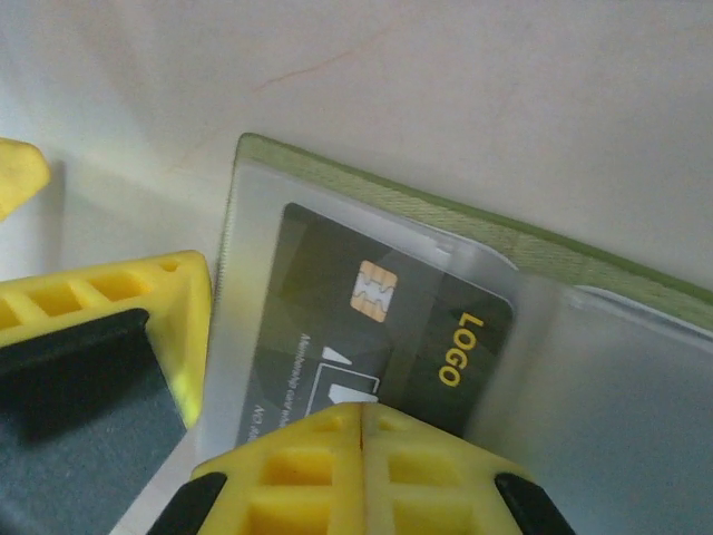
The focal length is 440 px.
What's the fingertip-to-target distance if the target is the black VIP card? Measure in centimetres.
2.2 cm
